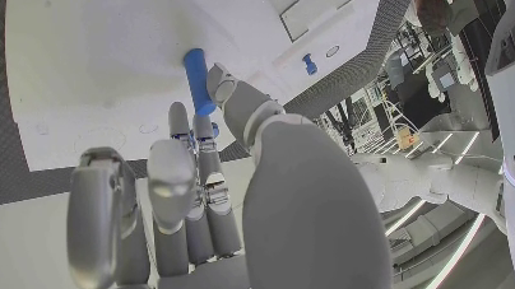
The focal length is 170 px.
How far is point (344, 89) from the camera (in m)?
0.48
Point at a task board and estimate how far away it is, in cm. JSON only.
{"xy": [111, 17], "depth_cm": 6.7}
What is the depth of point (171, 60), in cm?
11.9
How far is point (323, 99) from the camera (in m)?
0.47
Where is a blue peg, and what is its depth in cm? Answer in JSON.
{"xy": [198, 80], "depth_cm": 11.1}
